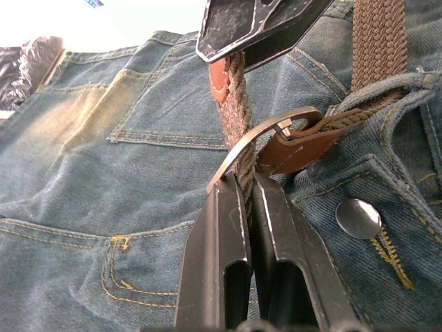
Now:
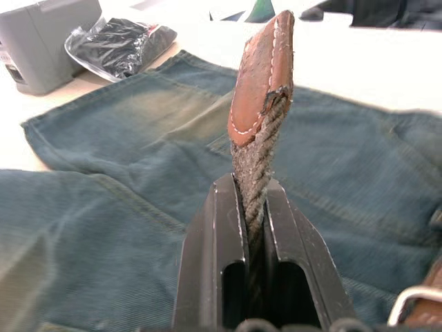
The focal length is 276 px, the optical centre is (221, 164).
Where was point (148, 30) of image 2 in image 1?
[23, 47]
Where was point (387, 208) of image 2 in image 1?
hidden
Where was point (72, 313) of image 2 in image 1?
out of view
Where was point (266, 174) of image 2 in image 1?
moved
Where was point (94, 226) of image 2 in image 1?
[6, 277]
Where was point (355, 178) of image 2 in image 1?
[254, 103]
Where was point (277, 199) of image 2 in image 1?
on the gripper
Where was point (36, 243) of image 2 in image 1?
out of view
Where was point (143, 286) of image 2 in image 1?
[61, 318]
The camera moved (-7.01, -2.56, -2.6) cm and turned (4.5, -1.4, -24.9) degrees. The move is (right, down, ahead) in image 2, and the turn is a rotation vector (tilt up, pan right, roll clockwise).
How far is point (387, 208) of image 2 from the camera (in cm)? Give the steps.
Same point in image 1: hidden, so can't triangulate
Estimated depth ≈ 20.1 cm
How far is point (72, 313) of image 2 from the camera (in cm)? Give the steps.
Same point in image 1: out of view, so can't triangulate
Estimated depth ≈ 17.6 cm
